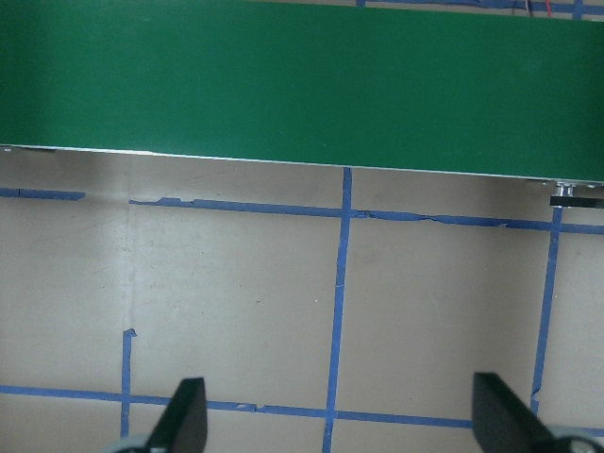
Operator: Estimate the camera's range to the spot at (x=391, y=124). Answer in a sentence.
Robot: I'd say 419 mm.
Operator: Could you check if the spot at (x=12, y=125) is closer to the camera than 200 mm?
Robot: No.
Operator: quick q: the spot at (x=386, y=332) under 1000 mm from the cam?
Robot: Yes.
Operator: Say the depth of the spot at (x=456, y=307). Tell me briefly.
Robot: Close to 512 mm.
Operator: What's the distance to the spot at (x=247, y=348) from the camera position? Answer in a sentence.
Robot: It's about 524 mm away.
